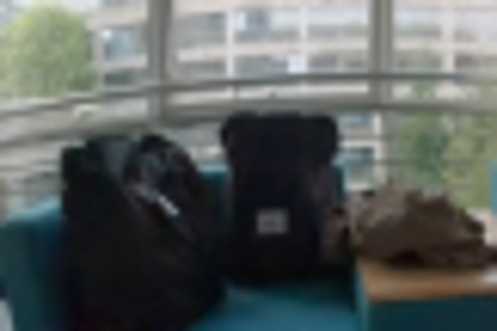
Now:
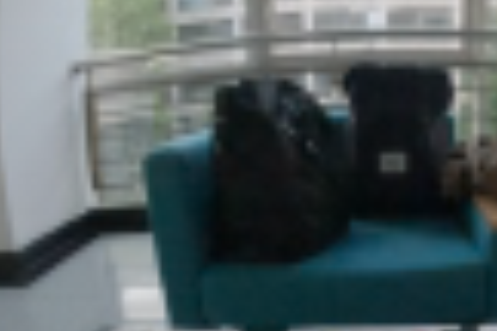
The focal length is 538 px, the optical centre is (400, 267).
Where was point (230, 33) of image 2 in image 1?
[137, 82]
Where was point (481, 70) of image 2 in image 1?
[389, 113]
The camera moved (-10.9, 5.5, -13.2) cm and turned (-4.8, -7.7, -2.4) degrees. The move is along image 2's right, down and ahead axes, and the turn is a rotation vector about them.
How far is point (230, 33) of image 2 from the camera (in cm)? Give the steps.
Same point in image 1: (137, 82)
Lens distortion: too large to triangulate
Estimated depth: about 289.3 cm
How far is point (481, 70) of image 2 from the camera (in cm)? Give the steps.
Same point in image 1: (389, 113)
Lens distortion: too large to triangulate
Estimated depth: about 291.6 cm
